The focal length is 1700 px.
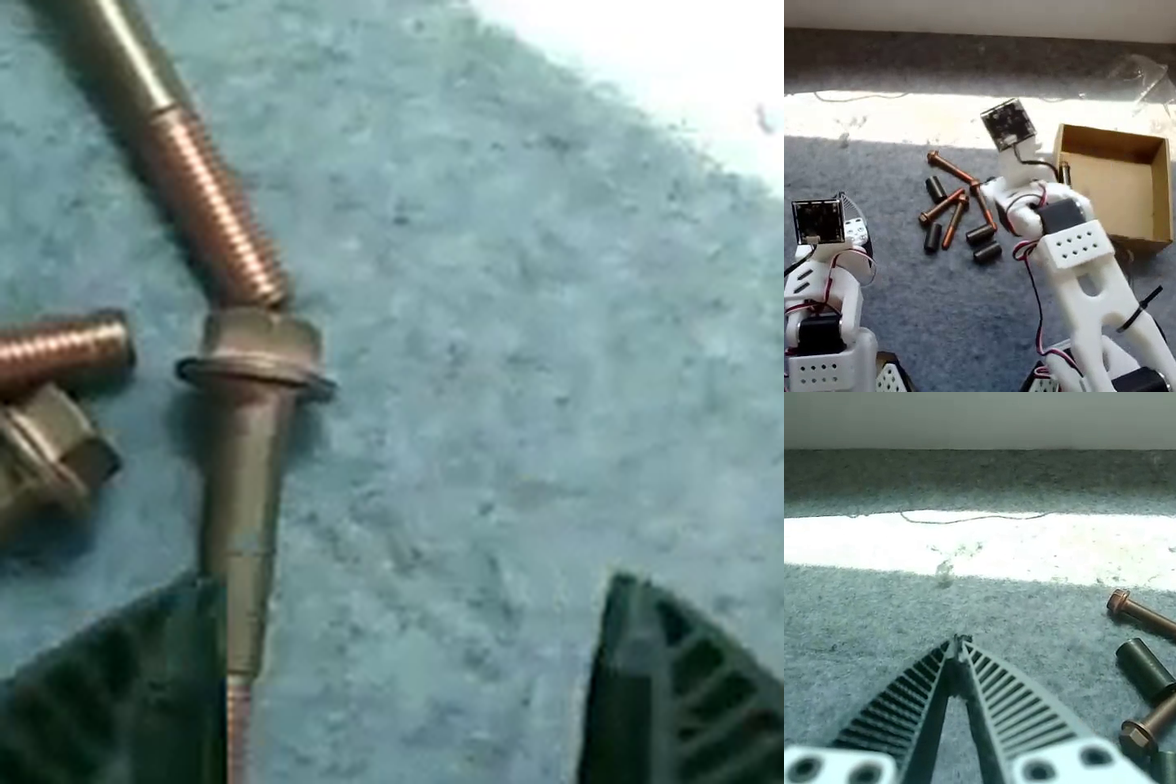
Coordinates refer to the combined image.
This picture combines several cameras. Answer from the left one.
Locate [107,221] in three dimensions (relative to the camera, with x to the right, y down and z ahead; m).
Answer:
(-0.039, -0.023, 0.231)

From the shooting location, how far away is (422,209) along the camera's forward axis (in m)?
0.237

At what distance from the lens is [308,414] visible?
0.228m

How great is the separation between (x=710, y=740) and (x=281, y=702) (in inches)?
4.53

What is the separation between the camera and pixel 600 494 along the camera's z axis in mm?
229

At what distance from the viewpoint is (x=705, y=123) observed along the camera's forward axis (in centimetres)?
24.5

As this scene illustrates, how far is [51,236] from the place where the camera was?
0.754 ft

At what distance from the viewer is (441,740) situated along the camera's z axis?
21.9 centimetres

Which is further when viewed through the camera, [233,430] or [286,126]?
[286,126]

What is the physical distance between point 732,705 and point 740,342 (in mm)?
128

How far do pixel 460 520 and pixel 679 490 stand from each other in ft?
0.099

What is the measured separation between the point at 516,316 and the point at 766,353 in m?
0.035

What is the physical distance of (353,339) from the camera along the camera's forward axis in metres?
0.231

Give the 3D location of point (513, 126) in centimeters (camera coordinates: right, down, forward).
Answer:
(1.7, -3.8, 24.2)

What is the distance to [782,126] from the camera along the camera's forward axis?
0.809 feet

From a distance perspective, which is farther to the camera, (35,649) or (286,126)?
(286,126)
